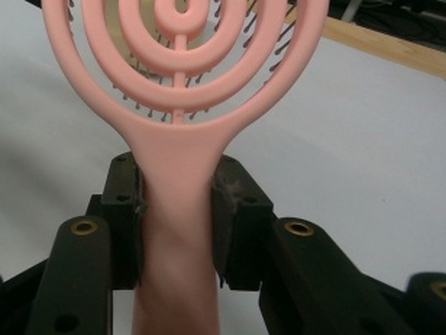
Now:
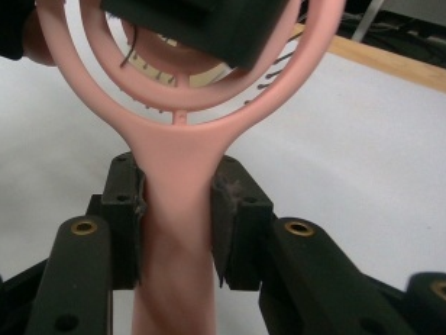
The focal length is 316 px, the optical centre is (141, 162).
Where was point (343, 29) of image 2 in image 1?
[336, 6]
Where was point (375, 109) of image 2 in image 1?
[344, 87]
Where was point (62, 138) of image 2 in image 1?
[33, 123]
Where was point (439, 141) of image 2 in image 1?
[403, 117]
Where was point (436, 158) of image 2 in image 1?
[398, 134]
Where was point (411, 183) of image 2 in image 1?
[372, 159]
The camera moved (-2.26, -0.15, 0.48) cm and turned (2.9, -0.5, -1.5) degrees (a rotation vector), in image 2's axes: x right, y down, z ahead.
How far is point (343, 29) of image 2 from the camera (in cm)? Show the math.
Same point in image 1: (336, 6)
Lens distortion: small
Without the rotation = (336, 6) rotated by (-2.9, 0.5, 1.5) degrees = (339, 30)
Parallax in x = 339 - 343 = -4 px, too small to triangulate
Depth ≈ 164.3 cm
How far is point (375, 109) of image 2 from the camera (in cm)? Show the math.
Same point in image 1: (344, 87)
Lens distortion: small
Without the rotation = (344, 87) rotated by (-2.9, 0.5, 1.5) degrees = (347, 109)
Parallax in x = 347 - 375 = -28 px
Pixels from centre = 347 - 141 = 206 px
Depth = (focal length · move right - pixels from centre · move ahead) / parallax = (316 · (-2.26) - 206 · 0.48) / (-28) = (-714.16 - 98.88) / (-28) = -813.04 / (-28) = 29.0 cm
